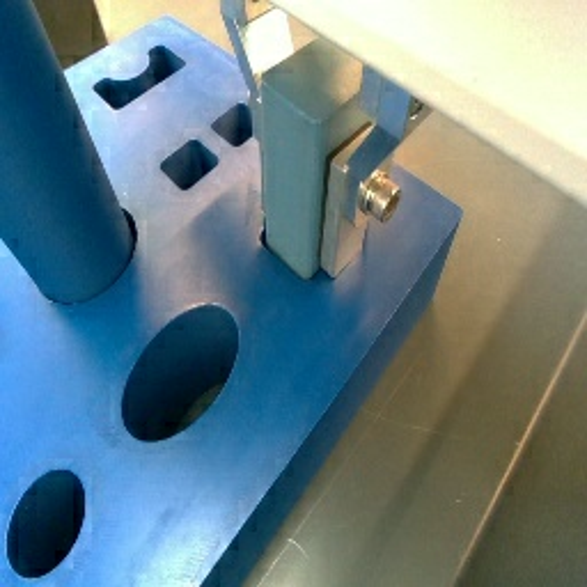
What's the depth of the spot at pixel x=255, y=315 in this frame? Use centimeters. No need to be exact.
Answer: 14 cm.
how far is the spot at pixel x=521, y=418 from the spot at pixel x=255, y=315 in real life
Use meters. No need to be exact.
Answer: 0.13 m.
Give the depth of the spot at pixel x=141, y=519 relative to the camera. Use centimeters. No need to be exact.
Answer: 11 cm.
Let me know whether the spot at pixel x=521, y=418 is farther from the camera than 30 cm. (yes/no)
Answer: No.
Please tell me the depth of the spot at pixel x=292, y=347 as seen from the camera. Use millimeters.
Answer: 136 mm.
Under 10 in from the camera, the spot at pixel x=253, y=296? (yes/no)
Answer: Yes.
